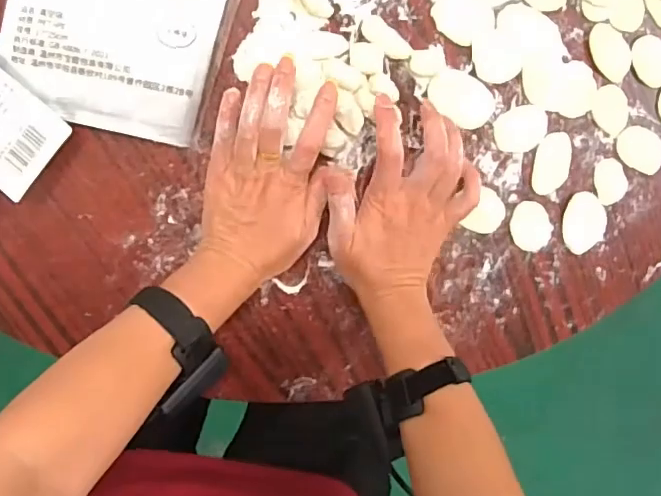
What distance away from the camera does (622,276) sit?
0.57m

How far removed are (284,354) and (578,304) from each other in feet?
0.96

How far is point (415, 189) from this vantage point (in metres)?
0.47

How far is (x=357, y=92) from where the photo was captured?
0.48m

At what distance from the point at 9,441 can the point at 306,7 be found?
37.5 cm

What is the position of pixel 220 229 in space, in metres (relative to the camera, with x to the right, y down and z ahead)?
(-0.085, -0.014, 0.468)

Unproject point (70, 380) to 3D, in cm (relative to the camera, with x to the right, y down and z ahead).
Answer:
(-15.6, 8.0, 34.2)

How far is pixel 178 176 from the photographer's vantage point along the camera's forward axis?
497mm

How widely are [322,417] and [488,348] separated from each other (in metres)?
0.21

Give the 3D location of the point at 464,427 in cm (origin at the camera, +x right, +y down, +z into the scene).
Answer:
(9.6, 12.4, 41.4)

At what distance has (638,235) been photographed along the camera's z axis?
1.839 feet

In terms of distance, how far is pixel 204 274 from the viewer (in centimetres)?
45.1

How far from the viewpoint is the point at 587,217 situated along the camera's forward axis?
0.55 m

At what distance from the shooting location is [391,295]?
0.47 meters

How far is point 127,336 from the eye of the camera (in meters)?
0.38
